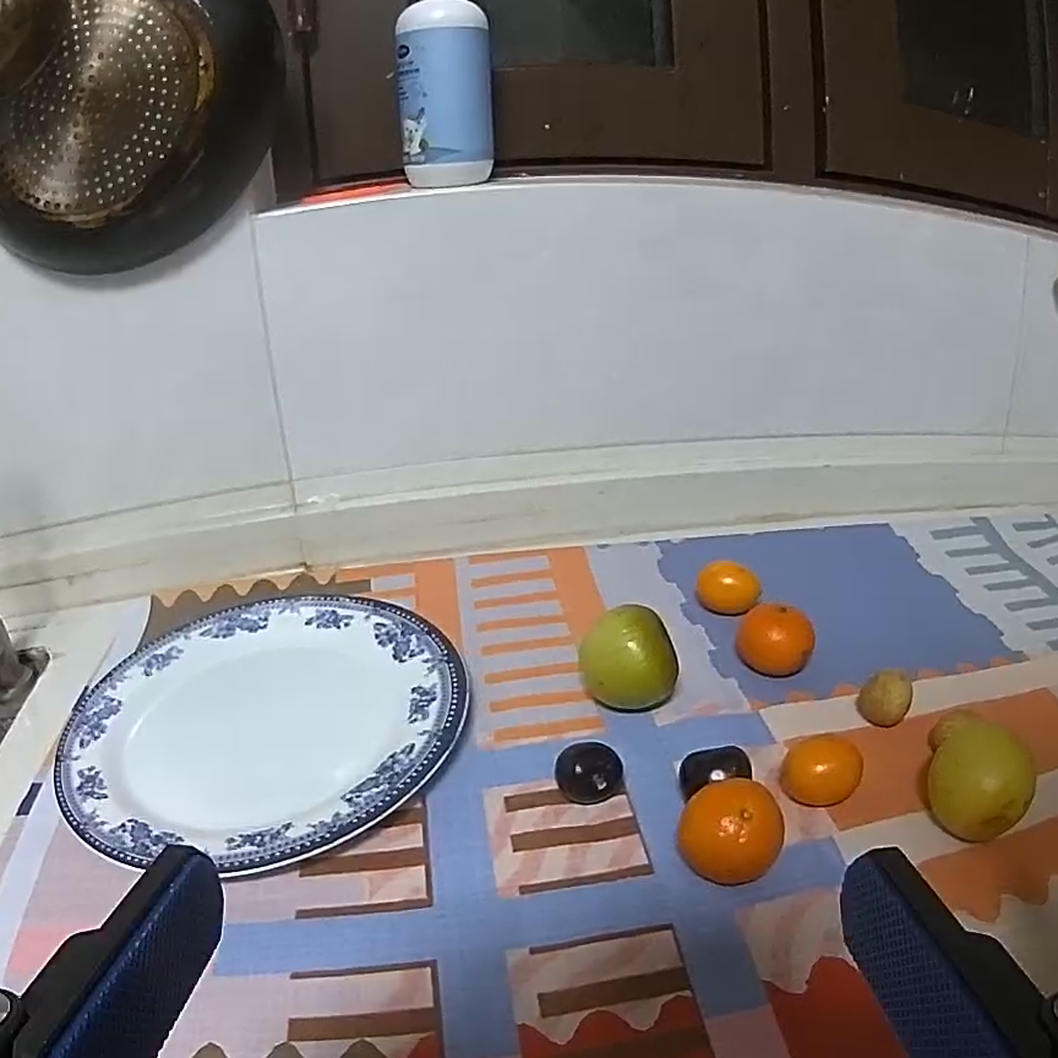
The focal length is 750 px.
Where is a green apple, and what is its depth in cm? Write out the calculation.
Position in the image: (625, 654)
Opposite edges: (610, 610), (643, 709)
Apparent size = sqrt((643 - 610)^2 + (709 - 610)^2) = 104 px
Actual size: about 4.9 cm
Distance from the camera = focal length * actual size / apparent size = 750 * 4.9 / 104 = 35.3 cm
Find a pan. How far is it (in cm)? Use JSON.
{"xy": [142, 130], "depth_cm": 31.2}
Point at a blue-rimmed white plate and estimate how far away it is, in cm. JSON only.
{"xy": [265, 732], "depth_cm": 35.8}
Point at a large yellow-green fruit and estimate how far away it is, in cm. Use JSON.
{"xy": [985, 770], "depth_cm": 25.9}
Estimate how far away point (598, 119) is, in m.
0.443
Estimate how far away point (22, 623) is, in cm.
47.8
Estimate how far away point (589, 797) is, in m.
0.308
